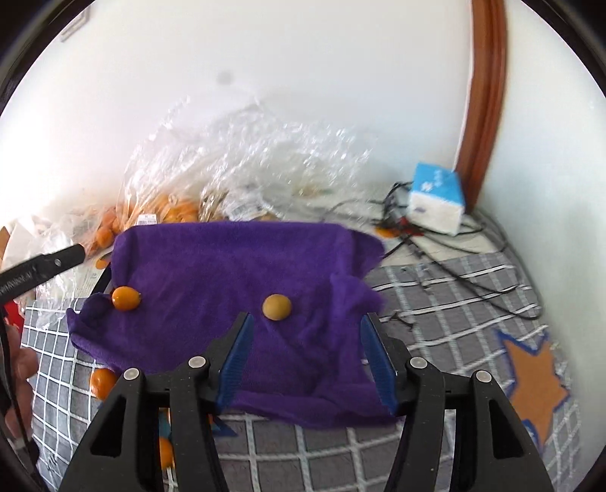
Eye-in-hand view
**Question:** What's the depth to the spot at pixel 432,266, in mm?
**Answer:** 277 millimeters

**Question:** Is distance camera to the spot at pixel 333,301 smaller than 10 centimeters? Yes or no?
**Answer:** no

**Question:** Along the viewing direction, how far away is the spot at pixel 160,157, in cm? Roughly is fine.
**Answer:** 31 centimeters

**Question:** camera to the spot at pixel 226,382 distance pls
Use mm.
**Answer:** 68 millimeters

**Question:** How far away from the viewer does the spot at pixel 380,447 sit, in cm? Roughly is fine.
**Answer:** 14 centimeters

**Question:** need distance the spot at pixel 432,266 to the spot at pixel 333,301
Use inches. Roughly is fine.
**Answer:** 6 inches

